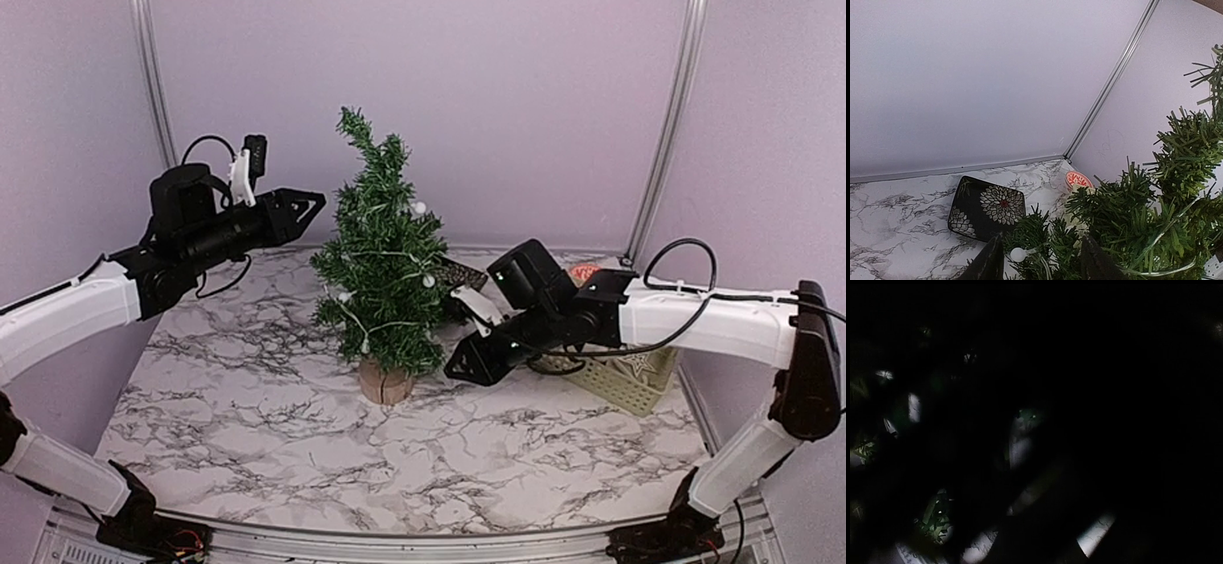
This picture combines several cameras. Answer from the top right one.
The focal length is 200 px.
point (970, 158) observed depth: 0.613 meters
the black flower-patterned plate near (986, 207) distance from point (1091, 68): 0.598 meters
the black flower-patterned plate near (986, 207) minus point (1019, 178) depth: -0.174 meters
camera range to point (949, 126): 0.493 meters
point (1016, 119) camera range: 0.637 meters
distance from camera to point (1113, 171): 0.835 meters
